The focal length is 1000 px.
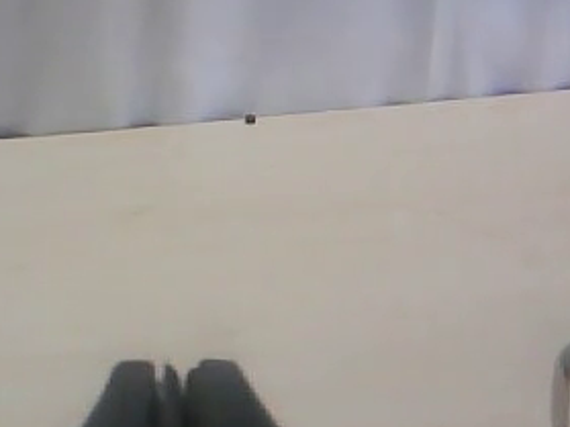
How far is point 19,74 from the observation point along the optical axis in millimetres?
640

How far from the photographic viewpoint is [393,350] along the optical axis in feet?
1.515

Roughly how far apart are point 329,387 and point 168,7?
297mm

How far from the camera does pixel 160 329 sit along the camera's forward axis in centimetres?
47.4

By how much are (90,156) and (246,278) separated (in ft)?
0.584

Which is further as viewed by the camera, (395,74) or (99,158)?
(395,74)

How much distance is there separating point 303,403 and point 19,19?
0.328 m

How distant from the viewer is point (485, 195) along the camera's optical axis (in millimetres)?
585

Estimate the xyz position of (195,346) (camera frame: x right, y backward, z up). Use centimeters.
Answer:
(-4.2, -46.3, -6.2)

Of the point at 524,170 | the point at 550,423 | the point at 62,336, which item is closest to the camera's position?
the point at 550,423

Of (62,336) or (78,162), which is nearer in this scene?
(62,336)

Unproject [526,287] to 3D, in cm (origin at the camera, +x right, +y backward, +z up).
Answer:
(11.7, -50.5, -3.6)

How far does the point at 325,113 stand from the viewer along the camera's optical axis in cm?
69.0

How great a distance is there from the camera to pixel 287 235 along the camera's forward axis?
0.549m

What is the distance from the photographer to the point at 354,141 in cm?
64.9

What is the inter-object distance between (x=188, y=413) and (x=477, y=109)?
611mm

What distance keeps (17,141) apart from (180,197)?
5.52 inches

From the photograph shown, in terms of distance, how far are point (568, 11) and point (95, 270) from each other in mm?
368

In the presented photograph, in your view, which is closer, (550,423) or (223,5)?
(550,423)

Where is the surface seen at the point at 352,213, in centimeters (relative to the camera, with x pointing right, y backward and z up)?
(3.8, -57.1, 0.0)

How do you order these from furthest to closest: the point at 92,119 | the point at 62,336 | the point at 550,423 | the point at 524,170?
the point at 92,119, the point at 524,170, the point at 62,336, the point at 550,423

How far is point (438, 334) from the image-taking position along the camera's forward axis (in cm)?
47.2

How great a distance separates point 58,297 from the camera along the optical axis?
499mm
